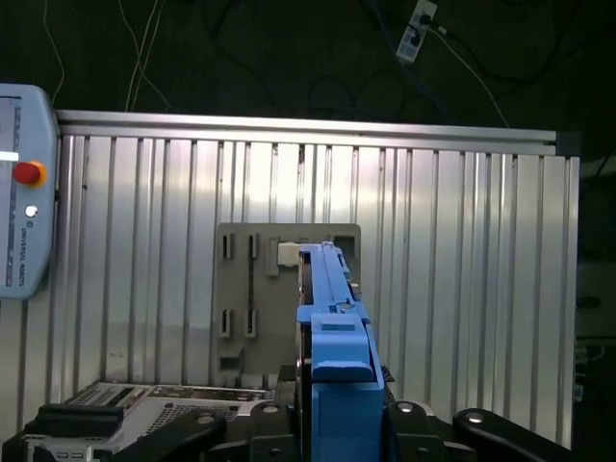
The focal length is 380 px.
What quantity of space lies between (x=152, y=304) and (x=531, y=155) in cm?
60.7

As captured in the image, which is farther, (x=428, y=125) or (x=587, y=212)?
(x=587, y=212)

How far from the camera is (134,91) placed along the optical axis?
141.3 centimetres

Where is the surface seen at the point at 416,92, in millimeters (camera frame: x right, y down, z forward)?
(409, -536, 1414)

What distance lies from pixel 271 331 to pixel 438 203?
30.9 centimetres

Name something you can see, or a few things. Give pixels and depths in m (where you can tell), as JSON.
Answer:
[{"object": "disk", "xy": [331, 317]}, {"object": "red button", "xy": [26, 173], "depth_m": 0.500}, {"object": "grey holder plate", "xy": [244, 290], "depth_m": 0.552}]

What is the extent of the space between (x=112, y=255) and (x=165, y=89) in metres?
1.057

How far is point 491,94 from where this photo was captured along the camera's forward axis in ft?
4.671

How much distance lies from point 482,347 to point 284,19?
1333 millimetres

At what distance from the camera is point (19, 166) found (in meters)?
0.498

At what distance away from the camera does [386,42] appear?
1.407m

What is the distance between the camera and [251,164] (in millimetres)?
564

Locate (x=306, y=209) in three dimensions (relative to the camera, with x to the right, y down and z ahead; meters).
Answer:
(0.000, -0.040, 0.563)

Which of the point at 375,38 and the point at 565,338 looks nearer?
the point at 565,338

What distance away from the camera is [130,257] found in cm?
55.9

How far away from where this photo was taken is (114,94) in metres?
1.413

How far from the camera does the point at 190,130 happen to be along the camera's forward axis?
56.4cm
